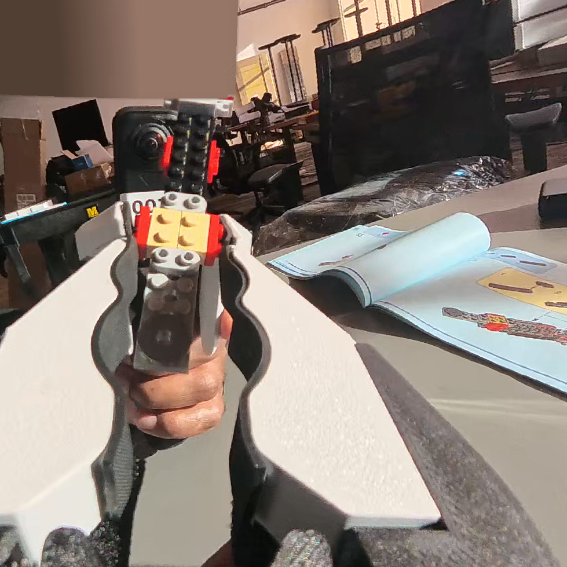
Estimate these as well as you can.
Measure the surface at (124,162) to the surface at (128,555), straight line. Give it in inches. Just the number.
8.6
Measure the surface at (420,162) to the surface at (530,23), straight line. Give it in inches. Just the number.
14.7
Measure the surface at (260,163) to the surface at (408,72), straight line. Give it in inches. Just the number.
88.1
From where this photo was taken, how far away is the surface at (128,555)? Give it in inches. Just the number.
8.4
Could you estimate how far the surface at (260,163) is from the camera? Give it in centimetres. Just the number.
355.3
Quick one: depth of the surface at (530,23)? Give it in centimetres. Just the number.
117.1
